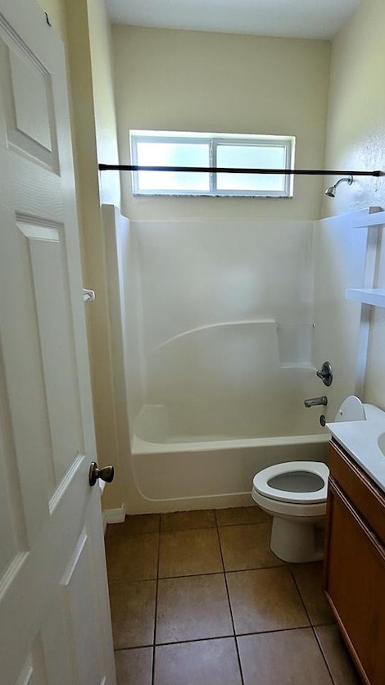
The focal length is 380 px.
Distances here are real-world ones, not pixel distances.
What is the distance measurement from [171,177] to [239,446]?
181 centimetres

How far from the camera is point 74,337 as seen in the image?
0.95 m

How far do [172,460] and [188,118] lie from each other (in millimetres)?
2103

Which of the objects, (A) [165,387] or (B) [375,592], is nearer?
(B) [375,592]

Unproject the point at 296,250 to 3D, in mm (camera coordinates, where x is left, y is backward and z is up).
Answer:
(-746, -2661, 655)

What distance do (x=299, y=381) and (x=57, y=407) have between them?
225 centimetres

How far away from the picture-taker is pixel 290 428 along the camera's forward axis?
9.15 ft

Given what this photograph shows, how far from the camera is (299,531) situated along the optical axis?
176 centimetres

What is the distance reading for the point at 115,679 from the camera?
127 cm

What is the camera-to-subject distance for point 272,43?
235 centimetres

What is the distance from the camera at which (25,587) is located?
0.67m

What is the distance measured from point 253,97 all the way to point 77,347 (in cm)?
225

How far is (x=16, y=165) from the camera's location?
659 millimetres

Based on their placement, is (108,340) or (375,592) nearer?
(375,592)

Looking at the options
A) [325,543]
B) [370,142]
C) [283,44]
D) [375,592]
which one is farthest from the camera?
[283,44]

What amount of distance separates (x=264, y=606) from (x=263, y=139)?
106 inches

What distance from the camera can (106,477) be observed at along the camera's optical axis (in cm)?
106

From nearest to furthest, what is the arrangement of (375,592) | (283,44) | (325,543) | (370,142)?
(375,592)
(325,543)
(370,142)
(283,44)

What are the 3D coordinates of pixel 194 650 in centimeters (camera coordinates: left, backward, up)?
(-1, -144, -118)

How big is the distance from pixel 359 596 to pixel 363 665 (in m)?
0.21

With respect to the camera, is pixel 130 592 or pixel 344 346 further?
pixel 344 346

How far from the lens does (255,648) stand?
1430 millimetres

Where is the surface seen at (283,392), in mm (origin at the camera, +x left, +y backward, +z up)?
(-687, -2798, -374)
